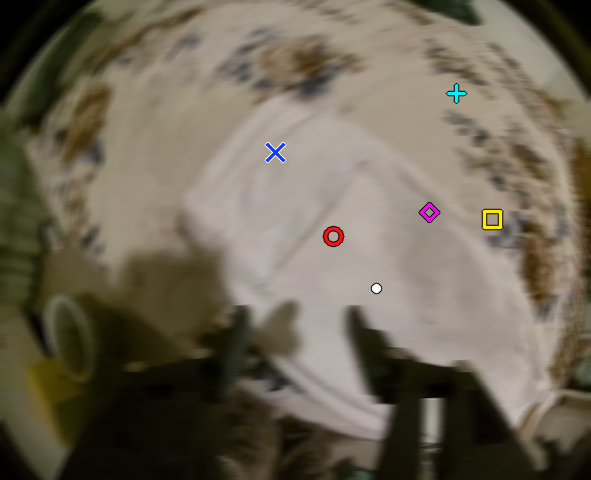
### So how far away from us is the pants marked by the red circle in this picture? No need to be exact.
194 millimetres

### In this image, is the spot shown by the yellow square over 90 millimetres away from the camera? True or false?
true

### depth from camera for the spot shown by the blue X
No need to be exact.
196 millimetres

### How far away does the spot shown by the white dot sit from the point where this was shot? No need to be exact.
190 millimetres

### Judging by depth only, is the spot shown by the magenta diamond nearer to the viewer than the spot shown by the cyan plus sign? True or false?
true

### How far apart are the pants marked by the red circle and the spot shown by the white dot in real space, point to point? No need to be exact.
60 millimetres

